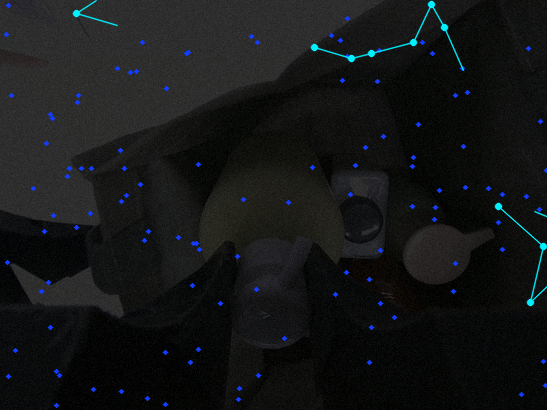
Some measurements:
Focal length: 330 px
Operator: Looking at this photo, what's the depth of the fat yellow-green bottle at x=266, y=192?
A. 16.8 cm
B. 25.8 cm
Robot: A
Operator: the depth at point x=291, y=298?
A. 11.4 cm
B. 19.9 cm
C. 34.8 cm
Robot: A
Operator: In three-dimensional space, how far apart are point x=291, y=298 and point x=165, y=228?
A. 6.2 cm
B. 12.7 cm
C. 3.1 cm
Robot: B
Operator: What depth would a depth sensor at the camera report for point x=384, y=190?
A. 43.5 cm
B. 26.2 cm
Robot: B
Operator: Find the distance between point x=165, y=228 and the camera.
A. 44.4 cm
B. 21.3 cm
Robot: B
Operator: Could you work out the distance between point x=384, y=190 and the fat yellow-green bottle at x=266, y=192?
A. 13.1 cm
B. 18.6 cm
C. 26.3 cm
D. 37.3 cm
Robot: A
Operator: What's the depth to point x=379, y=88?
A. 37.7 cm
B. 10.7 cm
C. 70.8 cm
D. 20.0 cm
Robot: A
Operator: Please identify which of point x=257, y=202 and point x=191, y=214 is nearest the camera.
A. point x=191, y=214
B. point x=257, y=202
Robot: B
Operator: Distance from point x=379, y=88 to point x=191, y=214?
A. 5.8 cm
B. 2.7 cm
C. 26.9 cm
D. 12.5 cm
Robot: C
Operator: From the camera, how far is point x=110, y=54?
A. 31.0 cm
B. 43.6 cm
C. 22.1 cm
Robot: B
